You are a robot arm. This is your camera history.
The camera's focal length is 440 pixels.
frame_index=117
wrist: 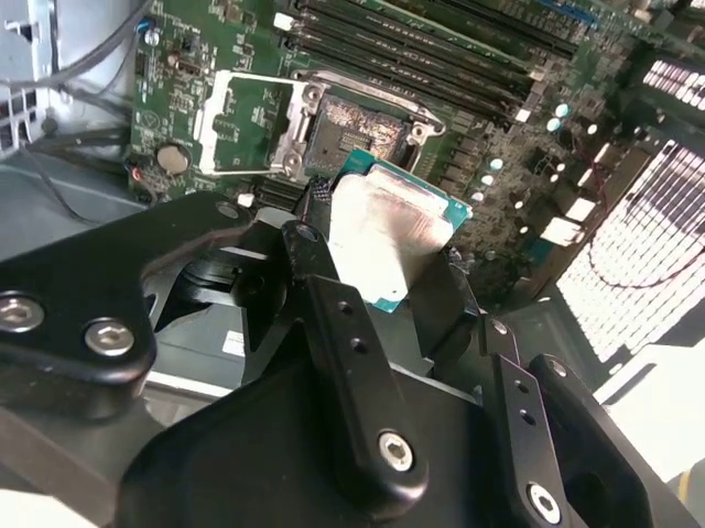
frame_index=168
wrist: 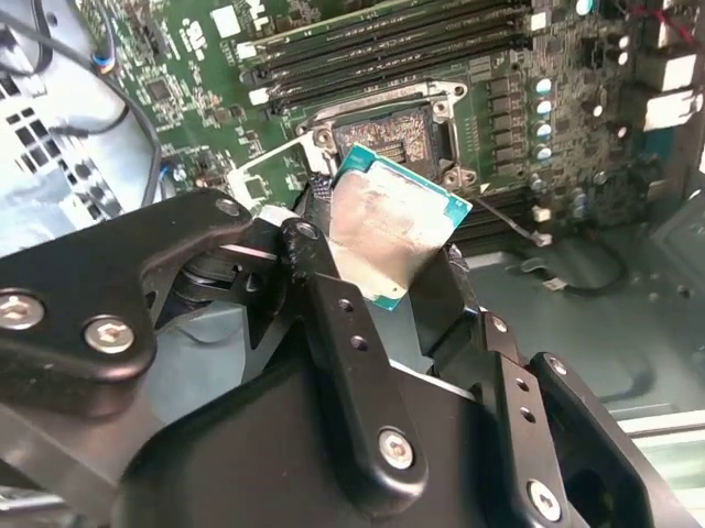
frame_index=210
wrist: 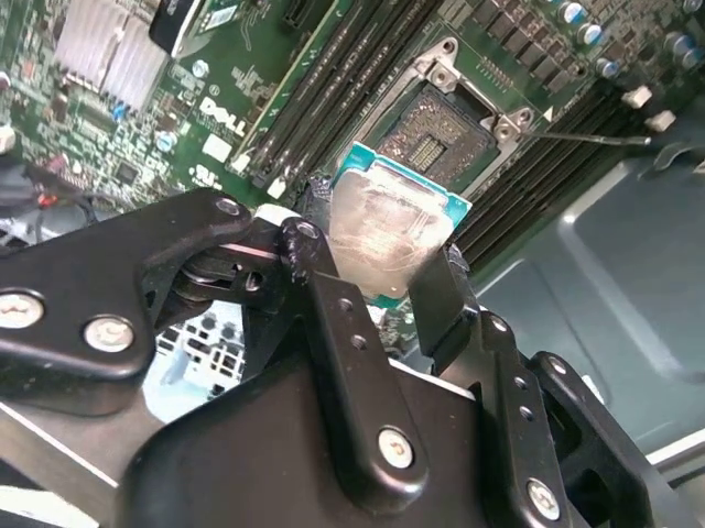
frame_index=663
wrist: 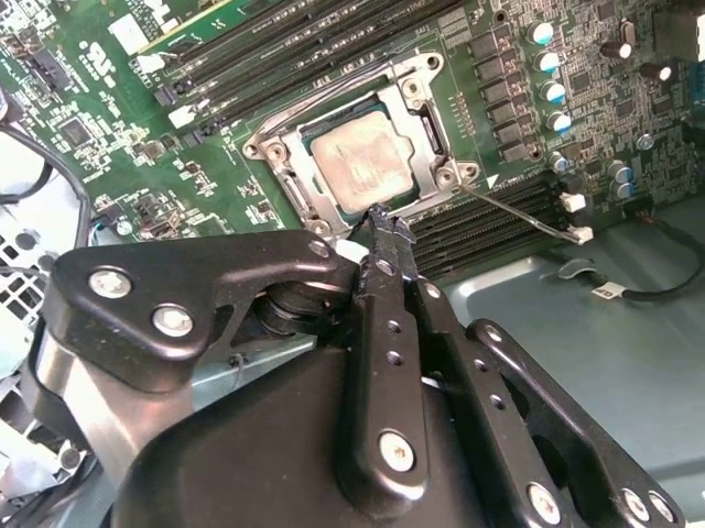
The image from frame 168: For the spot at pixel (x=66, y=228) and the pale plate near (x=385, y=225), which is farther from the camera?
the spot at pixel (x=66, y=228)

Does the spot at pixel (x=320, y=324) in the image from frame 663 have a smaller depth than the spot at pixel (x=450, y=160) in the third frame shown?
yep

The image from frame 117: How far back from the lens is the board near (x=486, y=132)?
28.3 cm

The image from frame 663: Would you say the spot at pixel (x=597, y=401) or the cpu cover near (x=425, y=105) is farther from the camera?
the cpu cover near (x=425, y=105)

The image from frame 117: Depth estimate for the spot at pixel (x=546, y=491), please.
6.8 cm

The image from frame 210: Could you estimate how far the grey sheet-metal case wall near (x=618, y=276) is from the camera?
21.4 cm

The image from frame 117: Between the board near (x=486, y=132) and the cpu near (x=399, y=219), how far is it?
17.3 cm

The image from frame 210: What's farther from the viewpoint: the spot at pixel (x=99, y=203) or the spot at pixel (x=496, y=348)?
the spot at pixel (x=99, y=203)

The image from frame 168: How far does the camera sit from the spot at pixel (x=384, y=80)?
24.4 cm

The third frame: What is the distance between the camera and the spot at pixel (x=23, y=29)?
20.9 cm

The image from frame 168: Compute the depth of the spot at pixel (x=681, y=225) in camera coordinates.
23.4 cm

